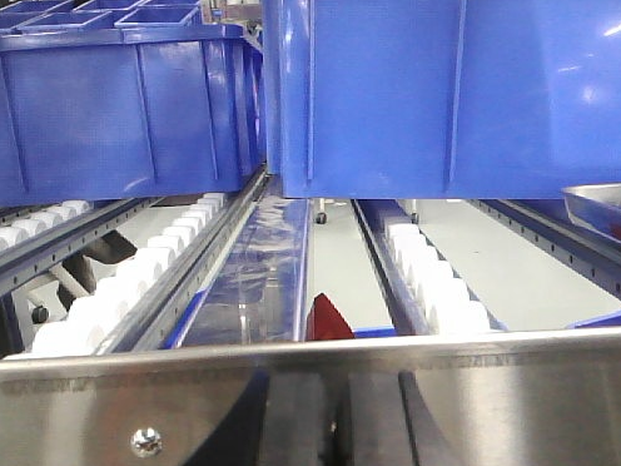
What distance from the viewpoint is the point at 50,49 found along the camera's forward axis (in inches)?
24.62

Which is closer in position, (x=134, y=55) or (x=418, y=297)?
(x=418, y=297)

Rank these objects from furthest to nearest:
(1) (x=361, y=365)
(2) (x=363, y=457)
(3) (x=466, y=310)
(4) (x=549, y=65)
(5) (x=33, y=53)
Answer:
(5) (x=33, y=53)
(4) (x=549, y=65)
(3) (x=466, y=310)
(1) (x=361, y=365)
(2) (x=363, y=457)

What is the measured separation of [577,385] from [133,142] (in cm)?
57.7

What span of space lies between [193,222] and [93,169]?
0.19 meters

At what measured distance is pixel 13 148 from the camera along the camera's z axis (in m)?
0.66

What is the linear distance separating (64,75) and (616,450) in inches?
24.15

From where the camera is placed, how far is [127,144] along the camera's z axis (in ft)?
2.18

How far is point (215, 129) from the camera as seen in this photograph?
0.67 m

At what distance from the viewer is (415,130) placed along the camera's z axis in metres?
0.45

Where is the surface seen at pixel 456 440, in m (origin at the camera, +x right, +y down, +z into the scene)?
(0.042, 0.059, 0.177)

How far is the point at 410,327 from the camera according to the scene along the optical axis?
0.31 m

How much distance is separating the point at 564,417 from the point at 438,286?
0.16 metres

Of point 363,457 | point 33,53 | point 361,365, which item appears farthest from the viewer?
point 33,53

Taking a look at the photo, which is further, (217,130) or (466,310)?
(217,130)

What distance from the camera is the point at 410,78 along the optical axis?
0.43 metres

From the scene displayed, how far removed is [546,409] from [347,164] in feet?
0.99

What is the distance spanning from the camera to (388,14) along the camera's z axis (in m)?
0.42

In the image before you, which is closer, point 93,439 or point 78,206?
point 93,439

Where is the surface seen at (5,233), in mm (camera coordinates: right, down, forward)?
(-269, 1, 558)

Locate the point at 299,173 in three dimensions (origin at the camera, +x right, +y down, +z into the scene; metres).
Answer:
(-0.008, -0.044, 0.454)

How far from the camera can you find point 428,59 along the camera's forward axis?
1.395ft

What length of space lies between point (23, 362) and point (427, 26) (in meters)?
0.34
